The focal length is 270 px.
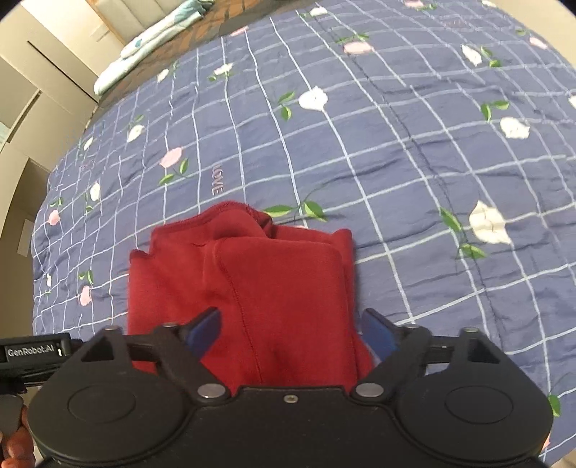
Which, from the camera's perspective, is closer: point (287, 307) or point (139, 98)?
point (287, 307)

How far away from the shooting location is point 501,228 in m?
0.211

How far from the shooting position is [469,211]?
0.229 m

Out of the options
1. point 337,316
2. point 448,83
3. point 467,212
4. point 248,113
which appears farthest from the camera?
point 248,113

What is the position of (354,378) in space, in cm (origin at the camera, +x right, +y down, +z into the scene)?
(4.6, 9.6, 18.0)

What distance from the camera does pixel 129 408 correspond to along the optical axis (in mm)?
43

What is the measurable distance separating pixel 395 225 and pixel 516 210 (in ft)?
0.467

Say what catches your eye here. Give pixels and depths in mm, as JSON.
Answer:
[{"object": "pale folded blanket", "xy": [152, 42], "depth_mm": 804}, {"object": "garment", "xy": [251, 288], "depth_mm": 228}]

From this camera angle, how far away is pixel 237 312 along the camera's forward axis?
0.235 meters

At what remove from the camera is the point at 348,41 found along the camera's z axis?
36.3 centimetres

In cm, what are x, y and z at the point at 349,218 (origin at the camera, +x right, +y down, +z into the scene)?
(5.8, -3.1, 27.0)

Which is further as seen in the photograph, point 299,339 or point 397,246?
point 397,246

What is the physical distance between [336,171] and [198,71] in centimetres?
44.9

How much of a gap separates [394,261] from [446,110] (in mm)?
218

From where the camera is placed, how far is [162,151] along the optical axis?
0.430 m

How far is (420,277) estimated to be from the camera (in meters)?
0.229

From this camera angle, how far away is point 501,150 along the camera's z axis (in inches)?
9.07

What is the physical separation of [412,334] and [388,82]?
36.8 centimetres
